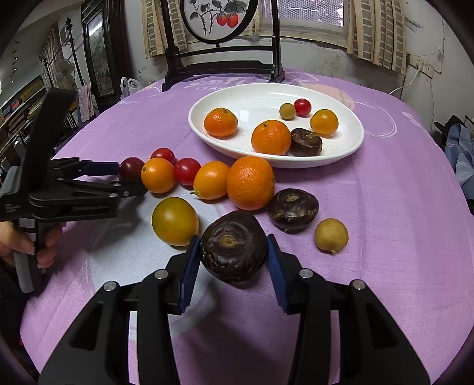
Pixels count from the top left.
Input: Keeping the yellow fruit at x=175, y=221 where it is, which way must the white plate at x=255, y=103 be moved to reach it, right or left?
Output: left
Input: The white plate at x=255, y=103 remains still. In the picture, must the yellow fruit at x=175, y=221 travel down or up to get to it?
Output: up
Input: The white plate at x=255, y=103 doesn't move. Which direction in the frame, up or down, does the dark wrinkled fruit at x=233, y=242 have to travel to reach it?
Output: up
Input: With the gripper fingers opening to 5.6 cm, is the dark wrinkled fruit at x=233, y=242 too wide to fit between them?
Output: No.
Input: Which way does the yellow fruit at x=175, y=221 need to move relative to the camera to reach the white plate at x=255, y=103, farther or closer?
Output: farther
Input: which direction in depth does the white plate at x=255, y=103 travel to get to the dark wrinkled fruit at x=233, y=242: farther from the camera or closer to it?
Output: closer
